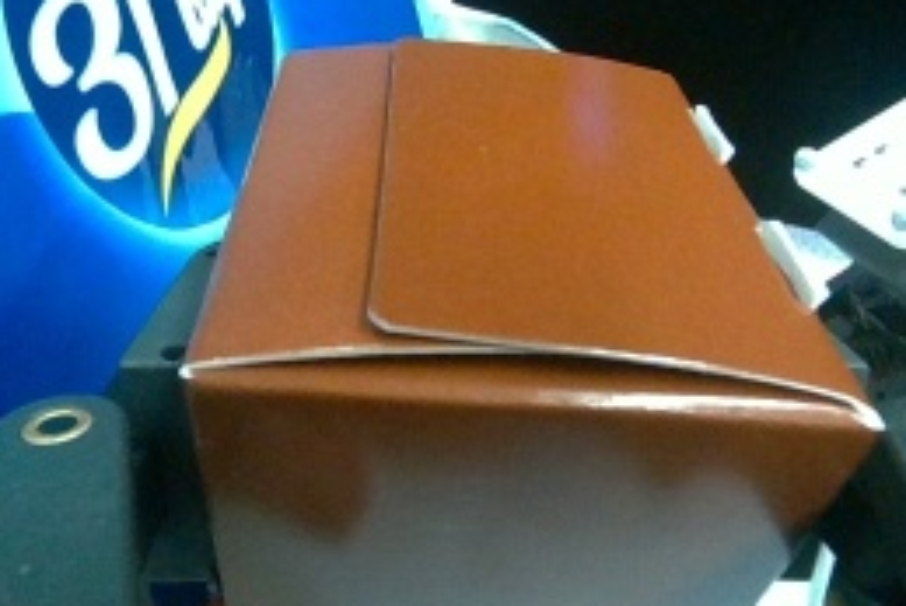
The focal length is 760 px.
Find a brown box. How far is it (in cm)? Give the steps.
Position in the image: (536, 425)
Edges: (187, 364), (841, 364)
Span in the image = 841 - 187 = 654 px
Real span ≈ 5.8 cm
Depth = focal length * real span / span in the image = 760 * 5.8 / 654 = 6.7 cm
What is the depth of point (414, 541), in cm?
7.4
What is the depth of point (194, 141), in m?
0.123
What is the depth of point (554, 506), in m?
0.070
